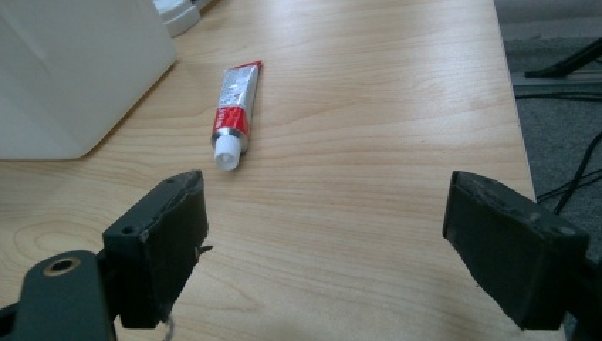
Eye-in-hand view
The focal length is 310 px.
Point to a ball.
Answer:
Not found
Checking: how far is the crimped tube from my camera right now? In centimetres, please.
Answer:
18.8
